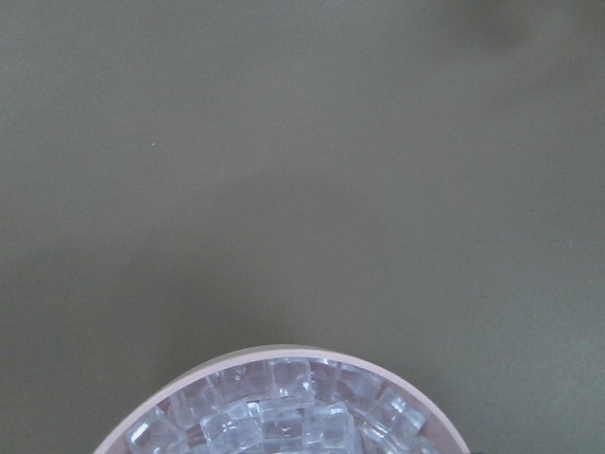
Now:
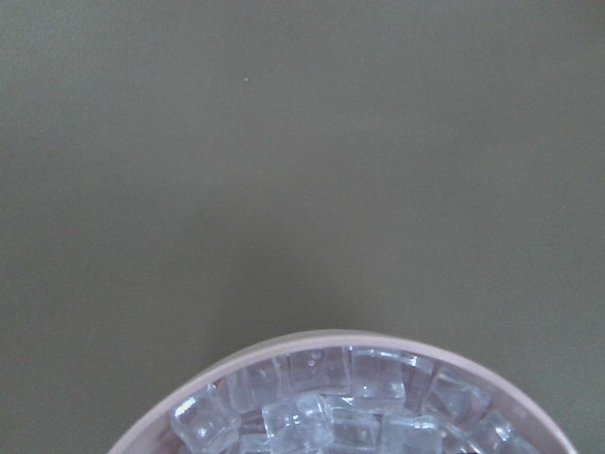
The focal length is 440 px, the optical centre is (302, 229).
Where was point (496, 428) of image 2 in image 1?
[391, 402]
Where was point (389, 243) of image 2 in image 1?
[302, 261]
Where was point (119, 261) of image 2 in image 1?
[68, 313]
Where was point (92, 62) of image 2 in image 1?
[18, 144]
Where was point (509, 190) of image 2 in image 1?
[394, 203]
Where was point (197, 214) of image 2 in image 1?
[131, 262]
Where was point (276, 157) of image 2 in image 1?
[194, 203]
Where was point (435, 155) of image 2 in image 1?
[329, 183]
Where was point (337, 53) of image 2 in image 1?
[233, 109]
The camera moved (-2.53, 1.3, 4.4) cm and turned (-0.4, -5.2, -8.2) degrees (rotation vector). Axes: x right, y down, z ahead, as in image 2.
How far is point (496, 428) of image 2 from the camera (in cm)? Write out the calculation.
Match in image 1: (391, 402)
Lens distortion: small
Without the rotation = (391, 402) rotated by (0.4, 5.2, 8.2) degrees = (407, 416)
Shift in x = 407 - 496 = -89 px
Pixels from centre = 407 - 302 = 105 px
Depth = (focal length × move right - pixels from centre × move ahead) / shift = (440 × (-2.53) - 105 × 4.4) / (-89) = (-1113.2 - 462) / (-89) = -1575.2 / (-89) = 17.7 cm
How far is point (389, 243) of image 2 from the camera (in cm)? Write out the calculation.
Match in image 1: (302, 261)
Lens distortion: small
Without the rotation = (302, 261) rotated by (0.4, 5.2, 8.2) degrees = (338, 261)
Shift in x = 338 - 389 = -51 px
Pixels from centre = 338 - 302 = 36 px
Depth = (focal length × move right - pixels from centre × move ahead) / shift = (440 × (-2.53) - 36 × 4.4) / (-51) = (-1113.2 - 158.4) / (-51) = -1271.6 / (-51) = 24.9 cm
